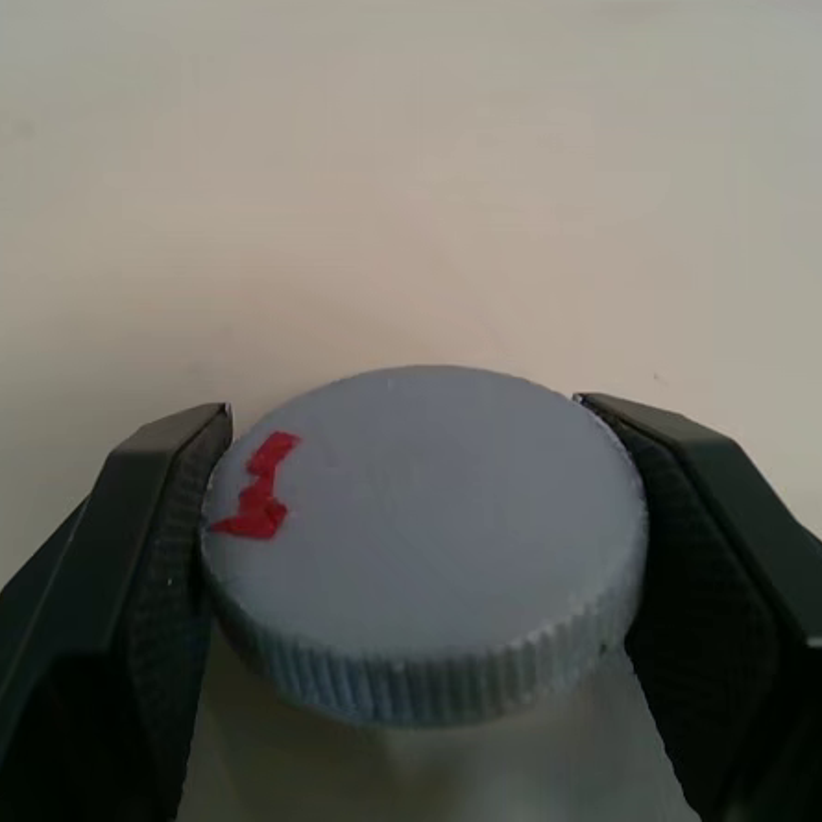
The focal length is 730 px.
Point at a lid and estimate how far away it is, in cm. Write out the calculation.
Location: (423, 534)
Opposite edges: (202, 546), (645, 546)
Span in the image = 645 - 202 = 443 px
True span ≈ 4.5 cm
Depth = focal length * true span / span in the image = 730 * 4.5 / 443 = 7.4 cm
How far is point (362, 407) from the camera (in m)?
0.088
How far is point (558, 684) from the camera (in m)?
0.067
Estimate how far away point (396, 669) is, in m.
0.062
